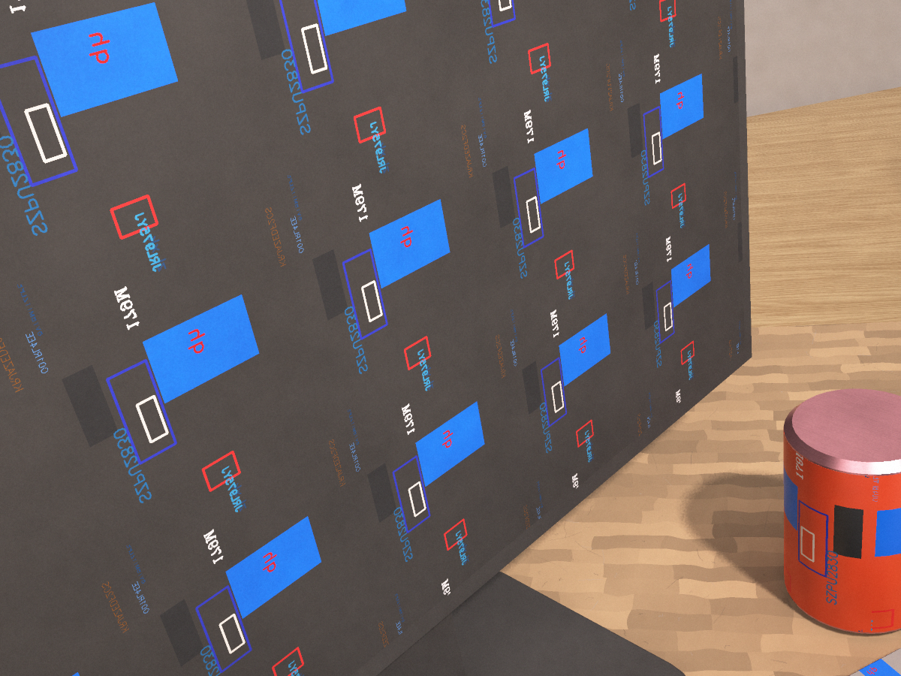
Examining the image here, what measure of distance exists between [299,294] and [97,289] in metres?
0.074

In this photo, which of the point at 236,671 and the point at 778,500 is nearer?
the point at 236,671

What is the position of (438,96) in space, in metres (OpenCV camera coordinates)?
(-0.005, -0.092, 0.353)

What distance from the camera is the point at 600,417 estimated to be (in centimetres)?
47.9

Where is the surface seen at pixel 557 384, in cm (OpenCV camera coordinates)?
(5.2, 2.3, 44.7)

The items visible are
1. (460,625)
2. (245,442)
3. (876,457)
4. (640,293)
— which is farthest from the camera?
(460,625)

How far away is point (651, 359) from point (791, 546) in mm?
123

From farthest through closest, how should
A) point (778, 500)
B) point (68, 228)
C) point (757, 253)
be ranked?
point (757, 253) > point (778, 500) > point (68, 228)

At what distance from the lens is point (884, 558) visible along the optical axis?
454mm

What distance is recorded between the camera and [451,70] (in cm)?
35.5

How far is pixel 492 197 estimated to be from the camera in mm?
386

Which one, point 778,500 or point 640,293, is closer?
point 640,293

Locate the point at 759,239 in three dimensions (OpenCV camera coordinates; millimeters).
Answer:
(838, -268, 2502)

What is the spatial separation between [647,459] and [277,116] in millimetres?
425

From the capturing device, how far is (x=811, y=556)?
476mm

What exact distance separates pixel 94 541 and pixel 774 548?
1.325 feet

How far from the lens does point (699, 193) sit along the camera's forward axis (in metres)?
0.498

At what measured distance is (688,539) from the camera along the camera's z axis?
569 mm

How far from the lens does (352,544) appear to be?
14.74 inches

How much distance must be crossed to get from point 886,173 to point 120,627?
2898 mm

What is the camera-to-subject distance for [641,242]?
0.470 meters

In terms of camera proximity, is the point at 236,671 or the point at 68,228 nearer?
the point at 68,228

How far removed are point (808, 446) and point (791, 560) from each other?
7.8 centimetres
